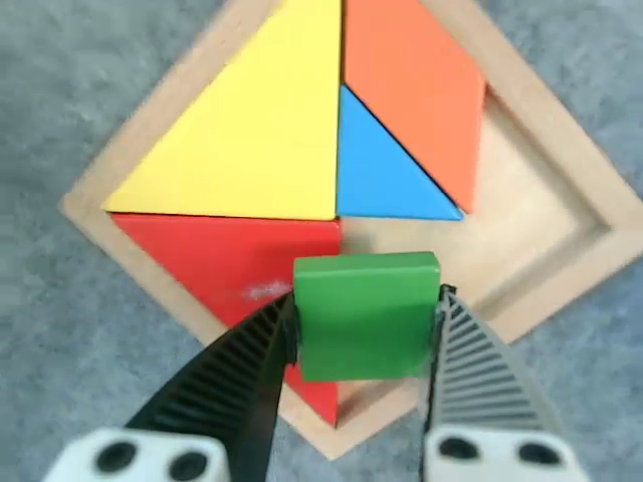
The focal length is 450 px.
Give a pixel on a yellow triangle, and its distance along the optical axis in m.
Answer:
(255, 131), 0.125 m

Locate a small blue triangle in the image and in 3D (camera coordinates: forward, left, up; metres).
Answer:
(383, 166), at (0.122, -0.017, 0.020)

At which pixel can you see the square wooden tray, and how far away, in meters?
(549,287), 0.127 meters

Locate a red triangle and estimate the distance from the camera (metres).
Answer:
[221,262], 0.136 metres

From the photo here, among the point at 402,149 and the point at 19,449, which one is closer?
the point at 402,149

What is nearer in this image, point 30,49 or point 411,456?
point 30,49

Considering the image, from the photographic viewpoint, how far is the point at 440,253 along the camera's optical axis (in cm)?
13.5

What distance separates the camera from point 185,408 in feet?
0.284

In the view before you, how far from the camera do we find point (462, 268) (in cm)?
13.5

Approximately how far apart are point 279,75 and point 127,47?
0.156ft

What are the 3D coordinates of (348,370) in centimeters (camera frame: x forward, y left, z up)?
(13.0, -0.8, -3.7)

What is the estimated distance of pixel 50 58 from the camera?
5.28 inches

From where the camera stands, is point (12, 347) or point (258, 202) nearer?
point (258, 202)

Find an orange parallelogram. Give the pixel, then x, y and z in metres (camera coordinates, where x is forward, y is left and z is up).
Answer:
(417,85), at (0.116, -0.025, 0.039)

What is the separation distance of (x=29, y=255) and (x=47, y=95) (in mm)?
54

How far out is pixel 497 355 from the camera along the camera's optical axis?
95 mm

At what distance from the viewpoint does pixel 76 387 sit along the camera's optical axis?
0.548 feet

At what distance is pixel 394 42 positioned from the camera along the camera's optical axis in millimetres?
114

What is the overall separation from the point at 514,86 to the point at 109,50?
11.2cm

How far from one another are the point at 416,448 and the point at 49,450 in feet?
0.462

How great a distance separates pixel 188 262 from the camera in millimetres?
137

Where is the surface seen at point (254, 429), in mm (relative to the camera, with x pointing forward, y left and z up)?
(89, 13, -37)
